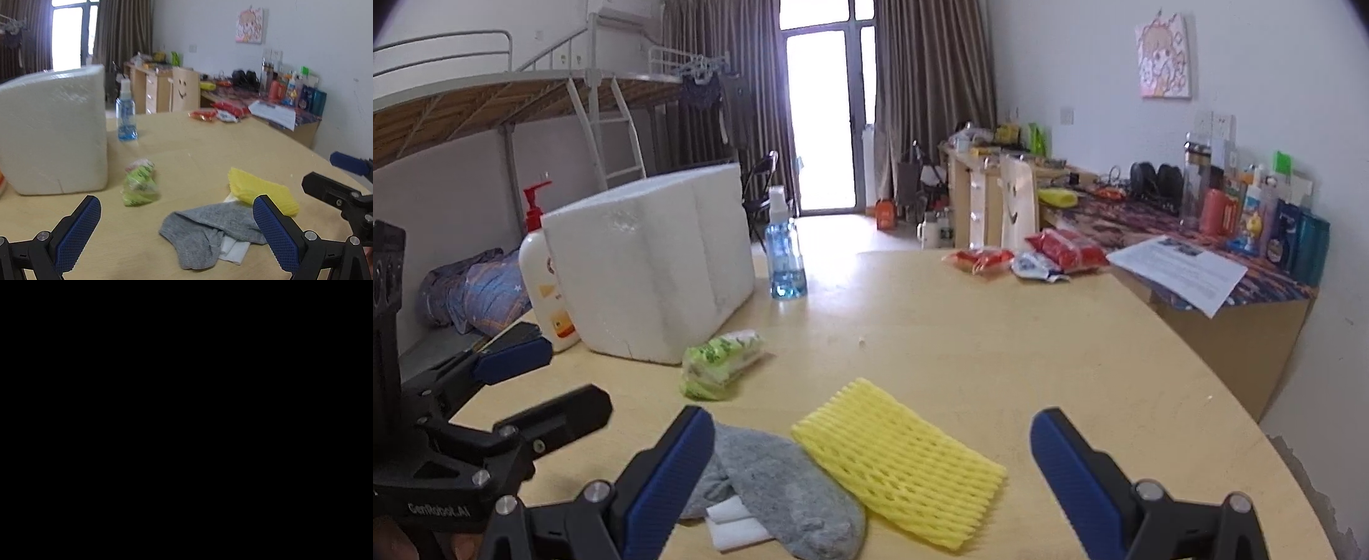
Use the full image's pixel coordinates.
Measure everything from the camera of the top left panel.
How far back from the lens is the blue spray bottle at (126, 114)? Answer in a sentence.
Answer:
I'd estimate 364 mm.
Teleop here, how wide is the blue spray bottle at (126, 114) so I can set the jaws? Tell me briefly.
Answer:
Around 39 mm across.
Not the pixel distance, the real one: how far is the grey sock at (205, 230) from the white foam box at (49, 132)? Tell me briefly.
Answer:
210 mm or so.
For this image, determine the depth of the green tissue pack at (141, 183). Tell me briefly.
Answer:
Somewhere near 222 mm.
